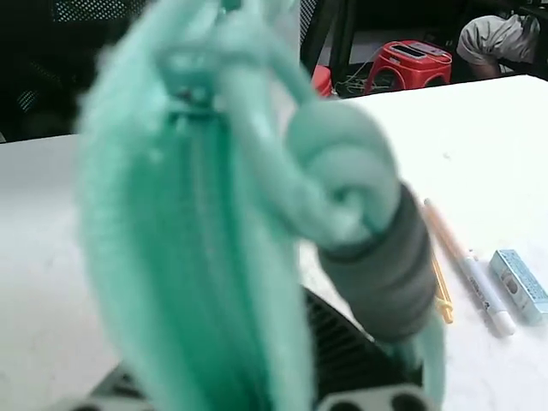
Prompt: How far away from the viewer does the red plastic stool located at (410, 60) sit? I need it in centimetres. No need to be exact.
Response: 149 centimetres

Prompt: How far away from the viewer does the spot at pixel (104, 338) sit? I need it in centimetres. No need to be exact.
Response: 25 centimetres

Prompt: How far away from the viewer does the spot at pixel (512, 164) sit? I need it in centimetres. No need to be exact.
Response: 42 centimetres

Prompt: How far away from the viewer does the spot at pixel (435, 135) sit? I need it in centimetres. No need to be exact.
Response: 46 centimetres

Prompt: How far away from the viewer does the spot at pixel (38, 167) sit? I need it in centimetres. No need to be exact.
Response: 37 centimetres

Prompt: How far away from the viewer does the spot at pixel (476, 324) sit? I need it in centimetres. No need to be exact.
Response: 27 centimetres

